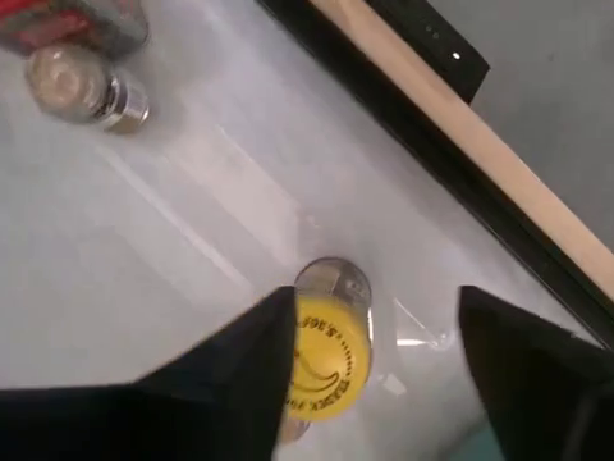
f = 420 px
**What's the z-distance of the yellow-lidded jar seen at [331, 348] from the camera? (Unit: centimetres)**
about 16.2 centimetres

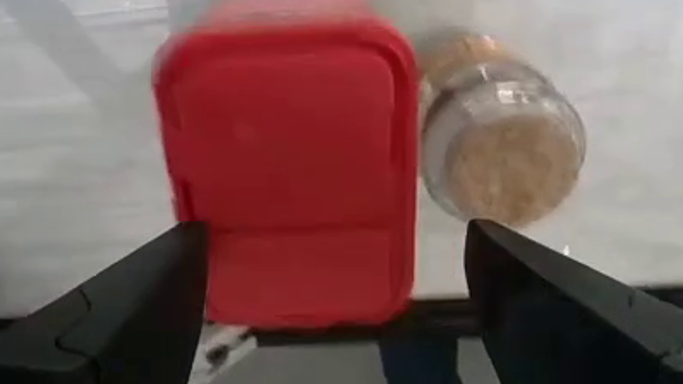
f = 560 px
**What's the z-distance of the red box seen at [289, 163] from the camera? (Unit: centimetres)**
about 9.8 centimetres

